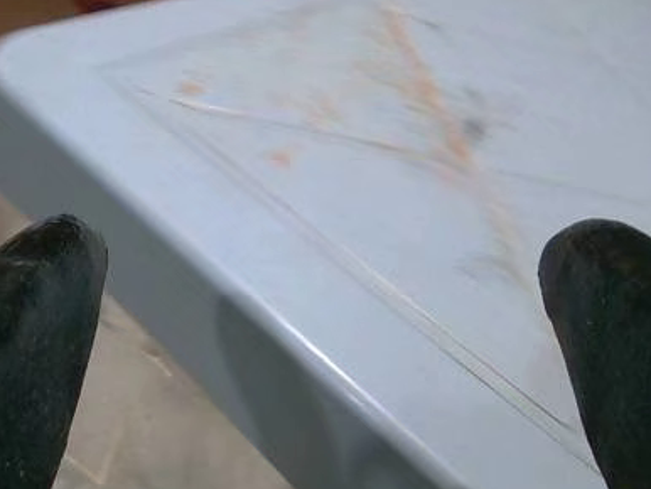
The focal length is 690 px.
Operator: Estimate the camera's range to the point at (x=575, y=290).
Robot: It's roughly 3.7 in from the lens.
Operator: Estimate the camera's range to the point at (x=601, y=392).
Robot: It's roughly 3.5 in from the lens.
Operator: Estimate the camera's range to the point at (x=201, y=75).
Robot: It's roughly 8.7 in from the lens.
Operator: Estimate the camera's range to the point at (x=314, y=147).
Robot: It's roughly 8.4 in from the lens.
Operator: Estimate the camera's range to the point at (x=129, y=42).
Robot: It's roughly 8.6 in from the lens.
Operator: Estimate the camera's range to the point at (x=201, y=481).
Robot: It's roughly 34.4 in from the lens.
